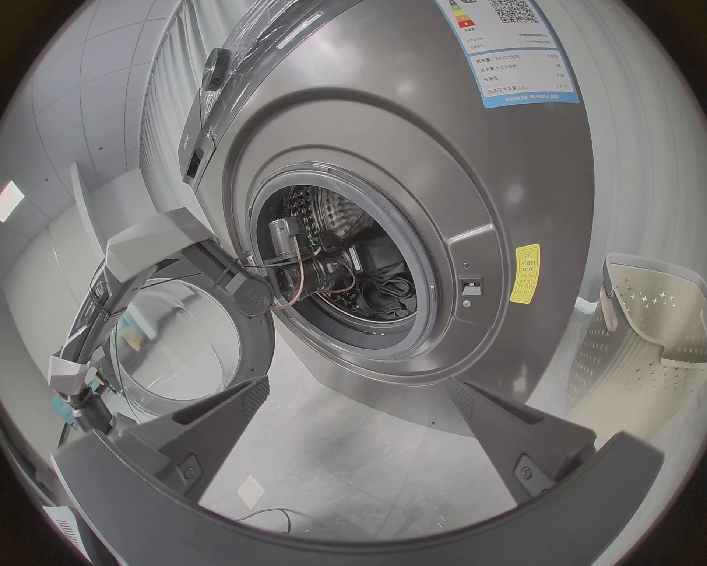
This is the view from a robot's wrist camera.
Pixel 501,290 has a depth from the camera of 14 centimetres.
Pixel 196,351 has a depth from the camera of 33 centimetres.
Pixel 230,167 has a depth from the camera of 22 centimetres.
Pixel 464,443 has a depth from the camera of 34 centimetres.
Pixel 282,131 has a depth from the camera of 16 centimetres.
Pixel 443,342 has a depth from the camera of 22 centimetres.
